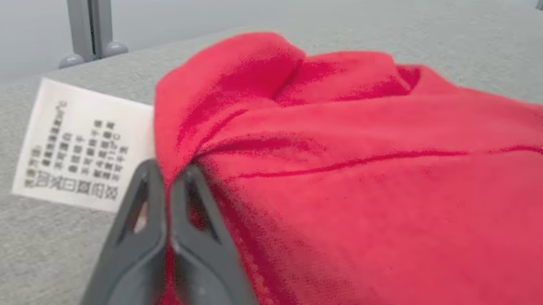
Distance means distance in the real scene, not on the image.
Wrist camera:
How far is it from the point at (x=199, y=270) over to the point at (x=5, y=234)? A rough figure will do.
6in.
Give me the range from the camera to the point at (x=68, y=287). A rough figure will do.
7in.
How far back from the lens is the point at (x=199, y=270)? A rough figure will do.
3in.
So how far is the point at (x=31, y=255) from the point at (x=74, y=27)? A rough figure will do.
20in.
How much is the distance from the point at (x=27, y=284) to the point at (x=327, y=31)? A rough figure will do.
14in.
In terms of distance from the camera, does the point at (x=327, y=31) exceed the point at (x=27, y=284)? Answer yes or no.
Yes.
What's the z-distance of the point at (x=74, y=27) from the camera? A rough figure will do.
23in.
I'd like the distance from the camera to the point at (x=5, y=234). A rough figure will do.
7in.
